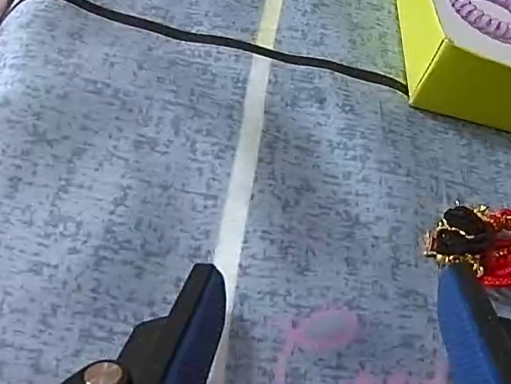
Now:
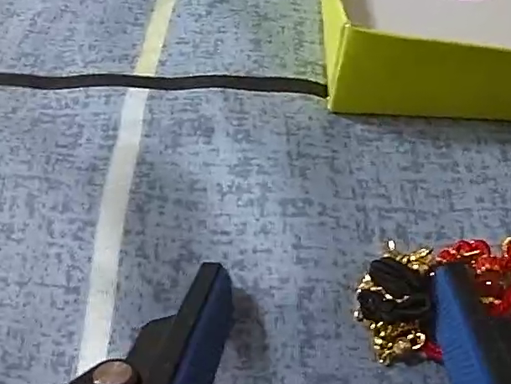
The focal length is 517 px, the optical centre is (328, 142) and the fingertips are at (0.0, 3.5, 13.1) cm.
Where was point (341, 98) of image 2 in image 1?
[420, 96]
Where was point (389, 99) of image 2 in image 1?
[456, 104]
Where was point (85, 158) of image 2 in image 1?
[222, 98]
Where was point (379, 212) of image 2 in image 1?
[446, 182]
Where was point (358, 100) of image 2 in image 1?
[432, 100]
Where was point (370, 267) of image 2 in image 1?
[445, 215]
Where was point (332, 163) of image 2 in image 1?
[413, 142]
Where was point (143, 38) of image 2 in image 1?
[260, 19]
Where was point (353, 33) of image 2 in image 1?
[449, 46]
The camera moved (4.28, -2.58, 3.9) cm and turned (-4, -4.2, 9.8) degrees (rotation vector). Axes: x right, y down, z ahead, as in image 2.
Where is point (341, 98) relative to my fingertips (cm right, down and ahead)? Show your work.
Same point in image 1: (420, 96)
Lens distortion: small
With the camera's turn undone = (420, 96) rotated by (4, 4.2, -9.8) degrees = (448, 40)
Disparity in x = 448 − 341 = 107 px
Pixels from centre = 448 − 328 = 120 px
Depth = (focal length × move right − pixels from centre × move ahead) ÷ disparity = (517 × 4.28 − 120 × 3.9) ÷ 107 = (2212.76 − 468) ÷ 107 = 1744.76 ÷ 107 = 16.3 cm
Right of the camera = (x − centre x) × depth ÷ focal length = (341 − 328) × 16.3 ÷ 517 = 0.4 cm
Down from the camera = (y − centre y) × depth ÷ focal length = (98 − 142) × 16.3 ÷ 517 = -1.4 cm
Offset = (right, down, depth) − fingertips = (0.4, -1.4, 16.3) − (0.0, 3.5, 13.1) = (0.4, -4.9, 3.2) cm
Between the fingers? no
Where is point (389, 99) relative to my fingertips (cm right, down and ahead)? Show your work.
Same point in image 1: (456, 104)
Lens distortion: small
With the camera's turn undone = (456, 104) rotated by (4, 4.2, -9.8) degrees = (486, 41)
Disparity in x = 486 − 389 = 97 px
Pixels from centre = 486 − 328 = 158 px
Depth = (focal length × move right − pixels from centre × move ahead) ÷ disparity = (517 × 4.28 − 158 × 3.9) ÷ 97 = (2212.76 − 616.2) ÷ 97 = 1596.56 ÷ 97 = 16.5 cm
Right of the camera = (x − centre x) × depth ÷ focal length = (389 − 328) × 16.5 ÷ 517 = 1.9 cm
Down from the camera = (y − centre y) × depth ÷ focal length = (99 − 142) × 16.5 ÷ 517 = -1.4 cm
Offset = (right, down, depth) − fingertips = (1.9, -1.4, 16.5) − (0.0, 3.5, 13.1) = (1.9, -4.9, 3.4) cm
Between the fingers? no
